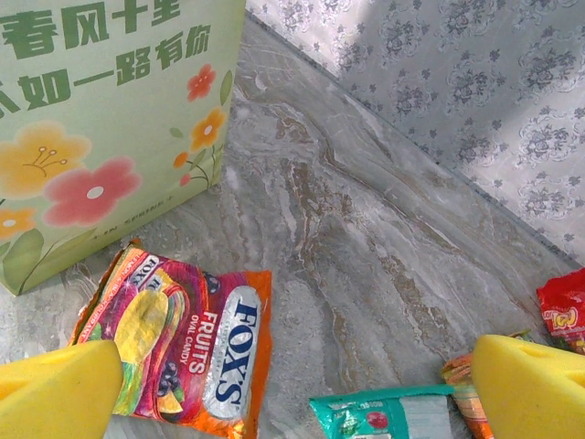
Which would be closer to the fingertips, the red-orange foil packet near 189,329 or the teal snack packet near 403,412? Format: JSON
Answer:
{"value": "red-orange foil packet"}
